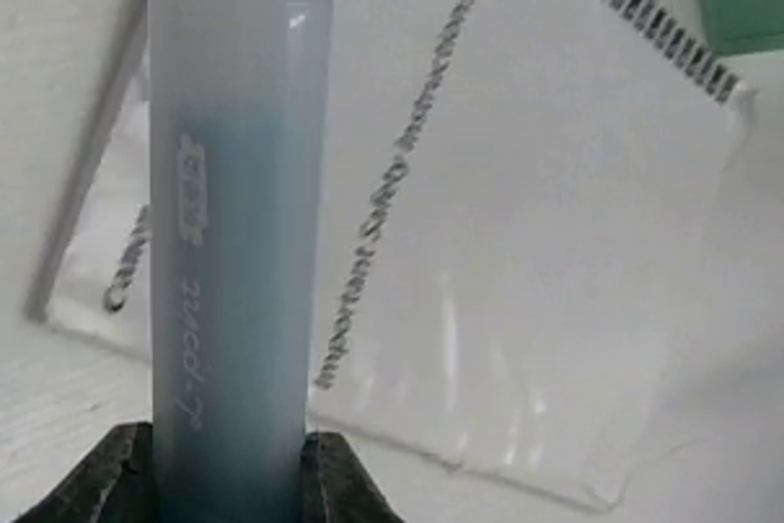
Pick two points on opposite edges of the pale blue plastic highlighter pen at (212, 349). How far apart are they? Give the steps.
Actual size ≈ 2.0 cm
Edges: (153, 349), (309, 349)
Size in pixels = 309 - 153 = 156 px
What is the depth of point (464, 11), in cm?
32.3
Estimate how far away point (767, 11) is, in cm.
39.3
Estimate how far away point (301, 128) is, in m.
0.116
